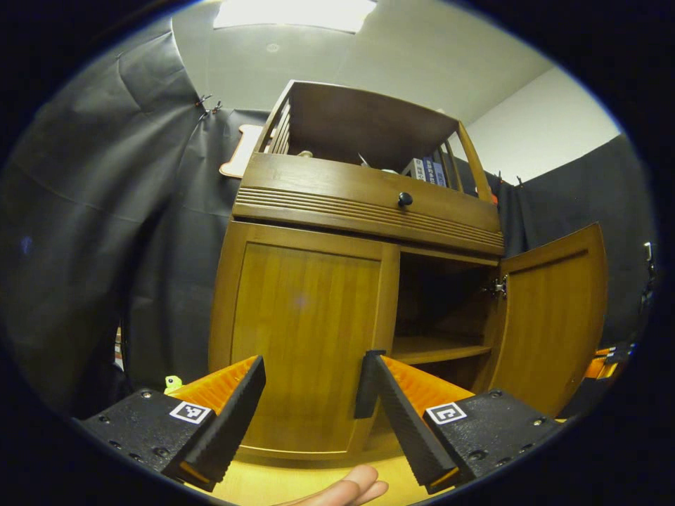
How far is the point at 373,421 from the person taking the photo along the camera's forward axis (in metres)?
0.275

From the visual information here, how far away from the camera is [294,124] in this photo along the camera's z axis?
65.5cm

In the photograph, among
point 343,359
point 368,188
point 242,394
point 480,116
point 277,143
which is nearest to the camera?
point 242,394

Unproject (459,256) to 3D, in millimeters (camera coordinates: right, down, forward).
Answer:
(232, 6, 383)

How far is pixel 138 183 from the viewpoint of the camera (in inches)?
16.19

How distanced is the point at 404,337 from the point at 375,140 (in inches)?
28.92

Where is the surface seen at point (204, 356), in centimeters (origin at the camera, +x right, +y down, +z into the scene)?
(-43.0, 38.8, 56.7)

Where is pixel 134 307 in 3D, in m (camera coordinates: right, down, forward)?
(-0.582, 0.178, 0.432)

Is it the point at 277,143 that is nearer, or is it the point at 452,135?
the point at 277,143

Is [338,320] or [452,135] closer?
[338,320]

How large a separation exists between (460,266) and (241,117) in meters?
1.050

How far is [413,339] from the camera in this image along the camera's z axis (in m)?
0.501

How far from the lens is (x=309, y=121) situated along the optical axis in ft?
2.112

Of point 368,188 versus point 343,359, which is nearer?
point 343,359

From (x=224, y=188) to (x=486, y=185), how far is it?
32.47 inches

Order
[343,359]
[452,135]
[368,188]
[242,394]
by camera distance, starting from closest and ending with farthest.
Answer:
1. [242,394]
2. [343,359]
3. [368,188]
4. [452,135]

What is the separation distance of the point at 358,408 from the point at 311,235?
0.985 feet

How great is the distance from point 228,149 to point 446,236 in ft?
2.743

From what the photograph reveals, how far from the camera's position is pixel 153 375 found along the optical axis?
0.425 meters

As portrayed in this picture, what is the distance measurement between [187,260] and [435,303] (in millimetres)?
786

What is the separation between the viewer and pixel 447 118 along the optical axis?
556 millimetres

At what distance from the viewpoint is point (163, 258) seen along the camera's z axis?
1.801 ft

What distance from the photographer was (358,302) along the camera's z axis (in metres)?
0.316
